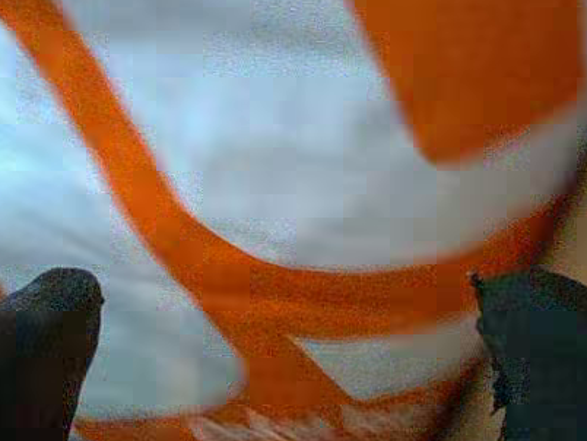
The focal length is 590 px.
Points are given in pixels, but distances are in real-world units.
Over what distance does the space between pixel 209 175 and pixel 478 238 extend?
8.1 centimetres

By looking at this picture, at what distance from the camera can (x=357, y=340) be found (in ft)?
0.669

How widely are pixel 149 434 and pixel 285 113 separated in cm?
15.9

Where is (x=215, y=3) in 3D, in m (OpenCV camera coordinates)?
(-0.017, -0.047, 0.128)

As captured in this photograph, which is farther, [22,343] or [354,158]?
[354,158]

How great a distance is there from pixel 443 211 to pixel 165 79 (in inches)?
3.40

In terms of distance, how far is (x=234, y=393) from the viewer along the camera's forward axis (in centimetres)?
22.0

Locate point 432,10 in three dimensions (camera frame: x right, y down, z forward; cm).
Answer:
(3.1, -4.7, 13.8)

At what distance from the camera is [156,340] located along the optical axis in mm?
201

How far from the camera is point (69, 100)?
14.9cm

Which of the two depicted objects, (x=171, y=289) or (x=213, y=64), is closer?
(x=213, y=64)

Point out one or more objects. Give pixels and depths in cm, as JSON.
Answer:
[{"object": "bag", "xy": [265, 110], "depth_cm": 14.4}]

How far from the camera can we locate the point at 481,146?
162 mm

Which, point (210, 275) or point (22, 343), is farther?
point (210, 275)

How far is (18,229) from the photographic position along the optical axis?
175 mm

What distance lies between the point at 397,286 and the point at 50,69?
119 mm

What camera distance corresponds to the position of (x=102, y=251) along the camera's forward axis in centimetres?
17.7

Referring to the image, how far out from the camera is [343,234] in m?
0.172
